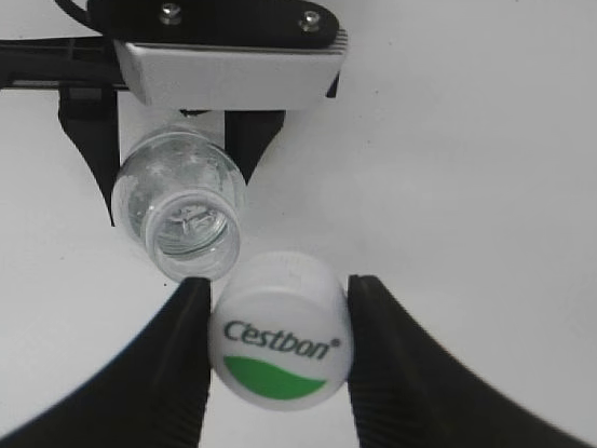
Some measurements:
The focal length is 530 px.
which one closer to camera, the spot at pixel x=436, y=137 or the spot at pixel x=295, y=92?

The spot at pixel x=295, y=92.

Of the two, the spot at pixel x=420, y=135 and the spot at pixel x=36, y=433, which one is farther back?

The spot at pixel x=420, y=135 is further.

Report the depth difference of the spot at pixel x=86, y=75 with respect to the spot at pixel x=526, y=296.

Approximately -16.4 cm.

